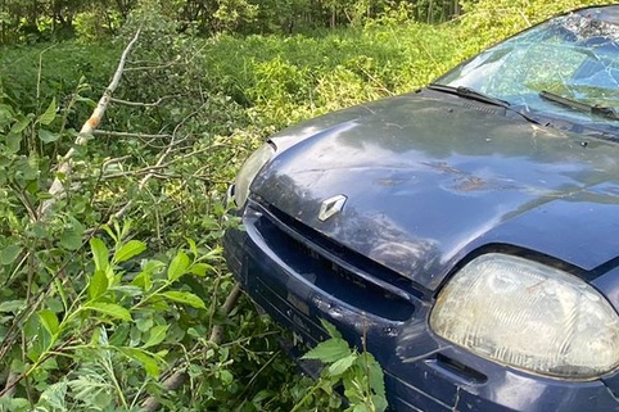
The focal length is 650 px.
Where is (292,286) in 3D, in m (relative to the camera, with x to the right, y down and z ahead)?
(-0.05, 0.25, 2.09)

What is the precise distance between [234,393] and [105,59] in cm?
632

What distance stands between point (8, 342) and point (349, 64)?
7.61 metres

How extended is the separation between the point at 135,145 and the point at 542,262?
2203mm

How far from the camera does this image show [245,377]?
255 cm

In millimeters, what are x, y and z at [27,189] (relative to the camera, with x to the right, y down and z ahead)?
(-952, -65, 2244)

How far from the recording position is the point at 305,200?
7.14 ft

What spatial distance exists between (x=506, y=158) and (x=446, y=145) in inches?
9.2

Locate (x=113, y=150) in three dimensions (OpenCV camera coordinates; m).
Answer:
(-1.05, -0.31, 3.52)

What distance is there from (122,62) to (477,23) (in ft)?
20.3

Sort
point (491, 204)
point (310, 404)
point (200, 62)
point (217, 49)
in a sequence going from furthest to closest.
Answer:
point (217, 49) → point (200, 62) → point (310, 404) → point (491, 204)

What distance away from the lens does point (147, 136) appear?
3.33m

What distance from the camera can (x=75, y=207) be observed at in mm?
2286

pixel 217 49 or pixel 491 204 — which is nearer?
pixel 491 204

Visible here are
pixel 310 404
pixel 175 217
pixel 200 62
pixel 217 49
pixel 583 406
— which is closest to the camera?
pixel 583 406

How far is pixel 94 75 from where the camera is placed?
735 cm

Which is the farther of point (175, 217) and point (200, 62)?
point (200, 62)

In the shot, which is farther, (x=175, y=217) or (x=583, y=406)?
(x=175, y=217)

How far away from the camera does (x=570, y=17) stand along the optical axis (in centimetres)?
325

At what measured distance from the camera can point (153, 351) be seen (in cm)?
238

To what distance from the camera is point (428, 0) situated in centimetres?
2085

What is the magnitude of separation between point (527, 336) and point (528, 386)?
12cm

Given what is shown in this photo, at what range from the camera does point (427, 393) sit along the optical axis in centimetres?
173
